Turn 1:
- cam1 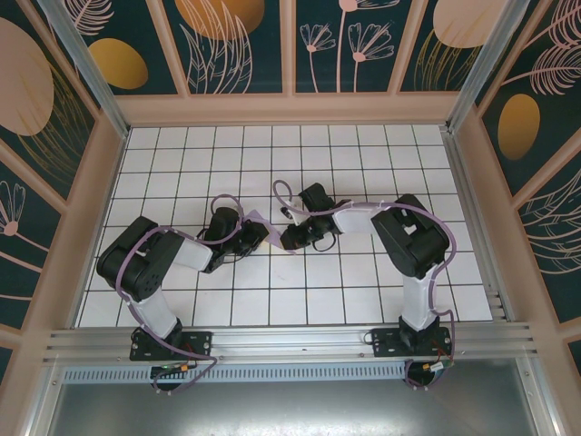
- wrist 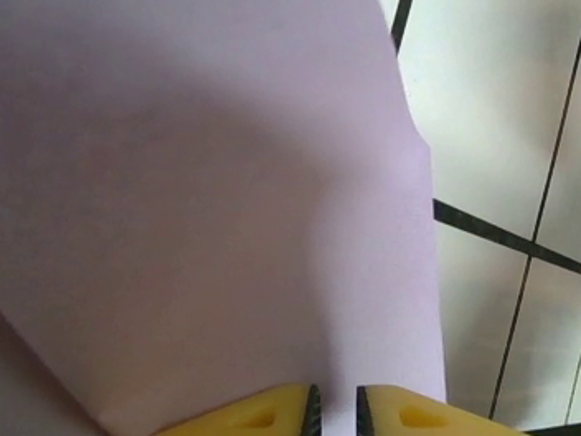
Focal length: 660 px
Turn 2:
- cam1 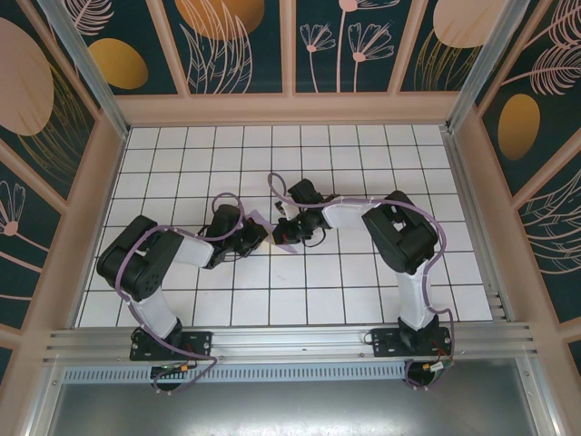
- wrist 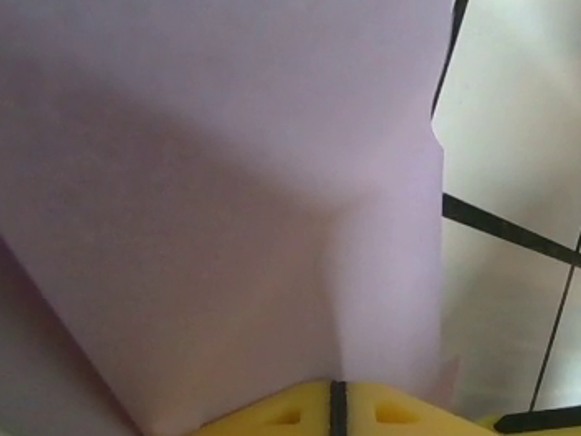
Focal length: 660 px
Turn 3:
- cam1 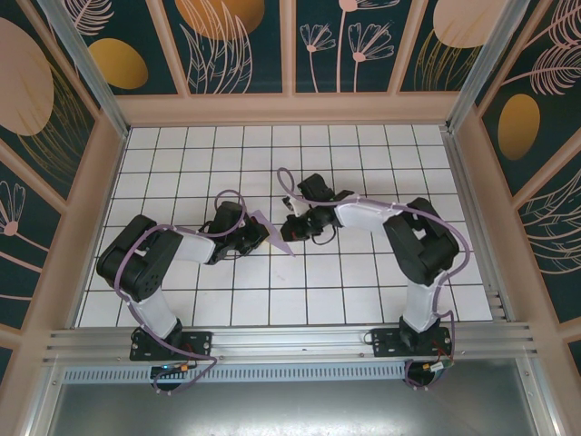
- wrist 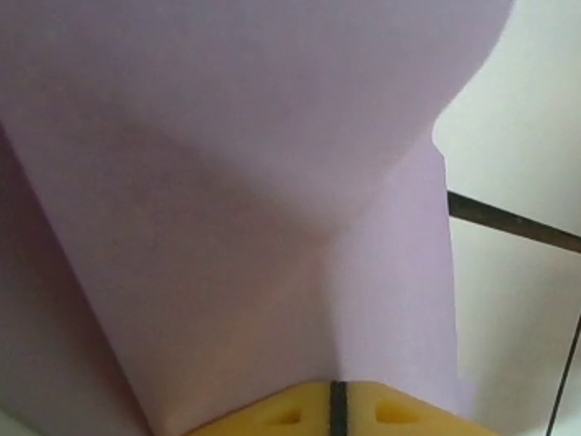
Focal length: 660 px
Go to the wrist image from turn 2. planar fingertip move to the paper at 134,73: 2 cm left, 5 cm up
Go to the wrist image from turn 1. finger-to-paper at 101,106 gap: 6 cm
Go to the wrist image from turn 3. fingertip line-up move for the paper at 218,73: 1 cm left, 5 cm up
